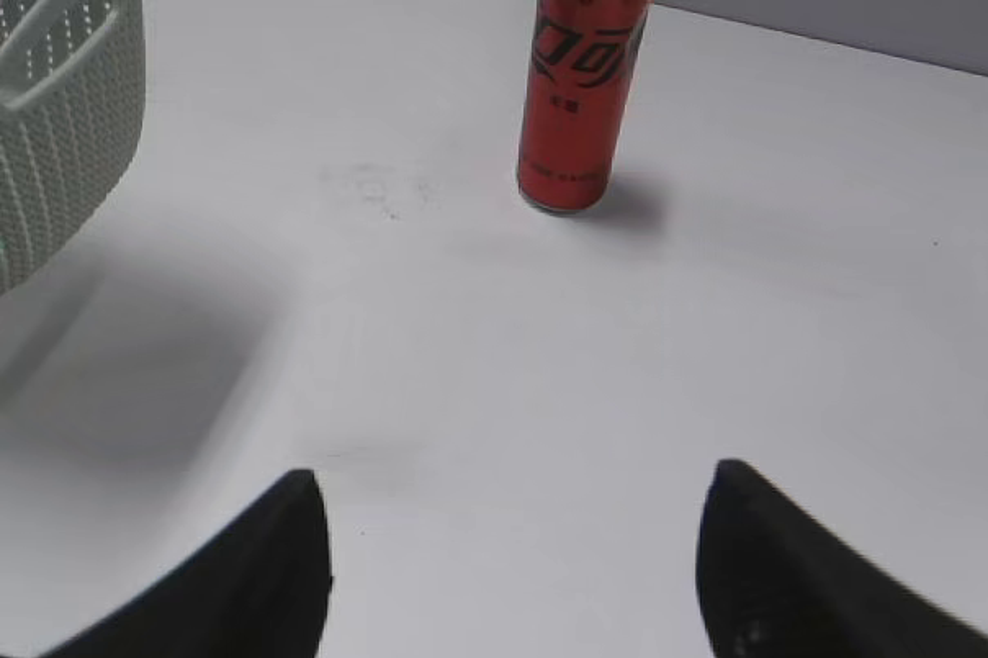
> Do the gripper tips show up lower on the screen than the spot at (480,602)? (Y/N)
N.
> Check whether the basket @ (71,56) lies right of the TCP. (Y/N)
N
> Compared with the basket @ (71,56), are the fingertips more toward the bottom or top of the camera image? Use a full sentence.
The fingertips are nearer the bottom of the camera image than the basket @ (71,56).
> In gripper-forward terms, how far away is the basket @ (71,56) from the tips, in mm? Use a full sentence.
The remaining forward travel before the fingers are even with the basket @ (71,56) is 197 mm.
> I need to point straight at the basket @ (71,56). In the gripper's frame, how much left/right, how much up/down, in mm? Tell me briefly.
Shift 148 mm to the left and 54 mm up.
